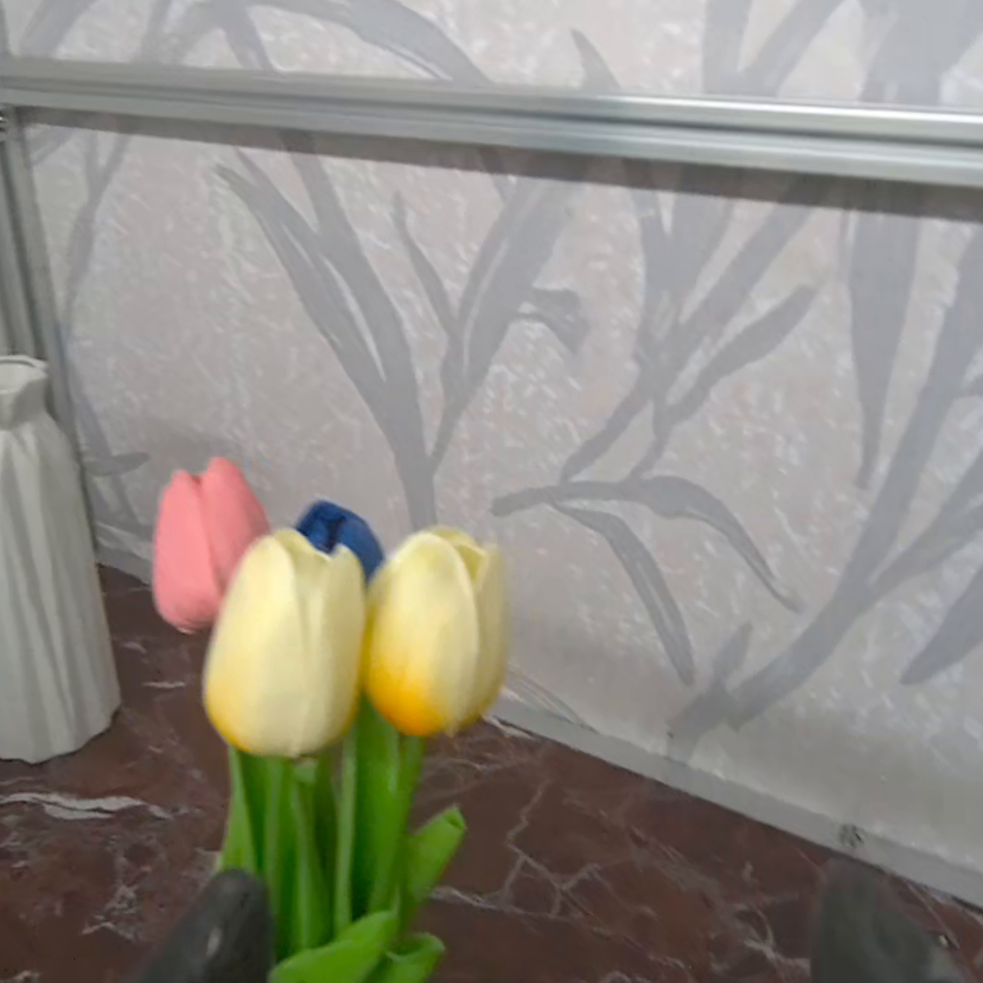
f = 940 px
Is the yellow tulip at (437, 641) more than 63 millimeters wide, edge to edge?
nope

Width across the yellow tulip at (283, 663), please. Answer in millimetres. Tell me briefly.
Looks like 32 millimeters.

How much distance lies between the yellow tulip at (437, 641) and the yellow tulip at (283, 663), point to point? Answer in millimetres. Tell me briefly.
Around 33 millimeters, point to point.

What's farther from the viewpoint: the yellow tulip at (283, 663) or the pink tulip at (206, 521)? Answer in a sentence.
The pink tulip, it's more distant.

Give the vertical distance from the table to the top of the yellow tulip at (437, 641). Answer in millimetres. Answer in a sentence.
It reaches 332 millimeters.

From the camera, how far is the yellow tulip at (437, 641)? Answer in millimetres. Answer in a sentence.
The camera is 207 millimeters from the yellow tulip at (437, 641).

